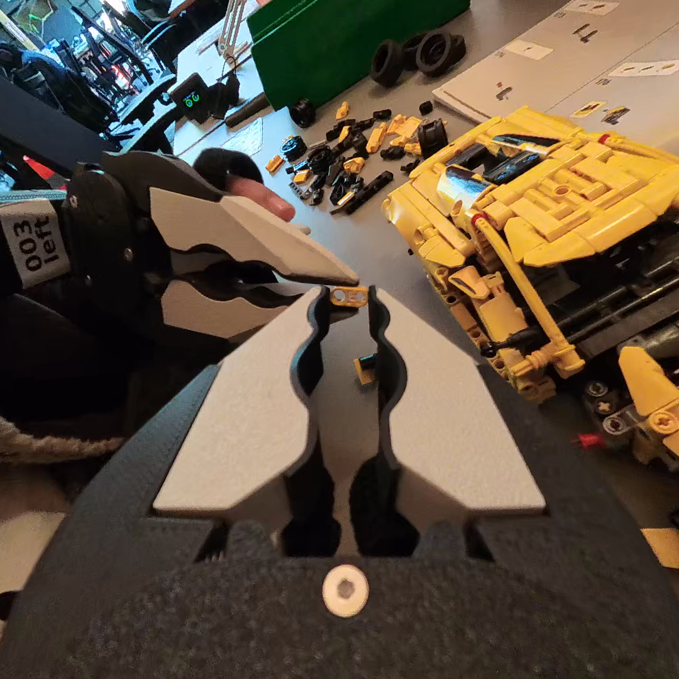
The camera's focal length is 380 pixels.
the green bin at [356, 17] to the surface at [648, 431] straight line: 53.7 centimetres
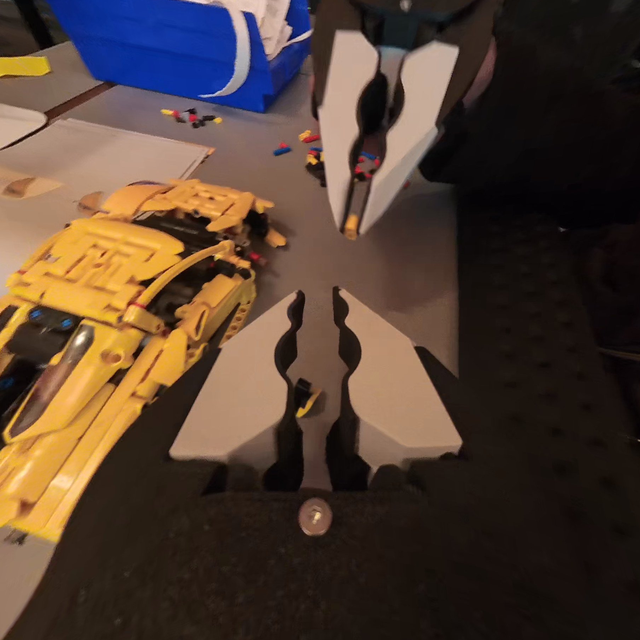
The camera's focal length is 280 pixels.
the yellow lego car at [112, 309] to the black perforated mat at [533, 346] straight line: 25.9 centimetres
